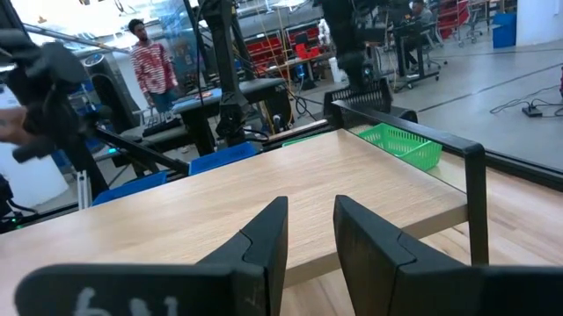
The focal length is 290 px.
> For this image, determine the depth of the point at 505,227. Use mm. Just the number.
336
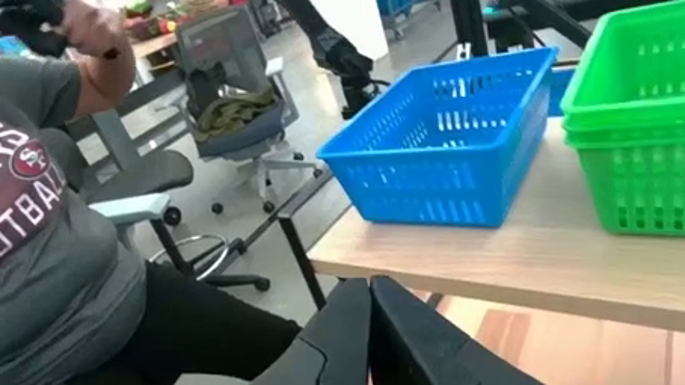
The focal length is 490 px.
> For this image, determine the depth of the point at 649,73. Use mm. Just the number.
332
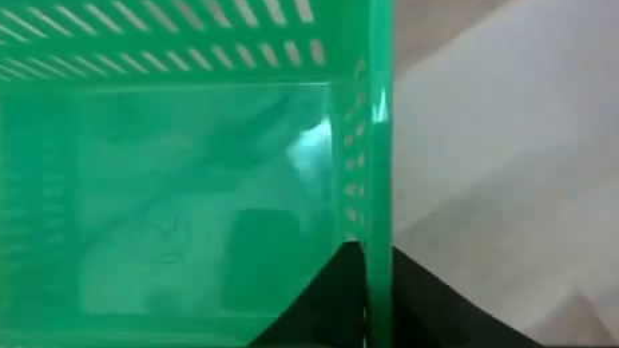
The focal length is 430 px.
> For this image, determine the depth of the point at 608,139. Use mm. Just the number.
141
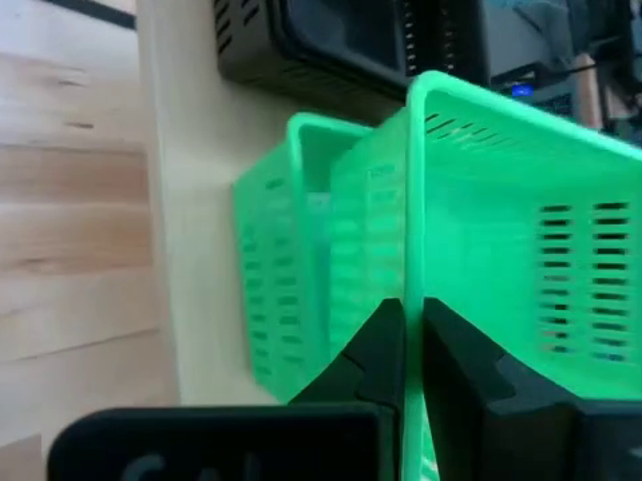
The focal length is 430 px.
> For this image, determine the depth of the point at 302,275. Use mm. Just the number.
151
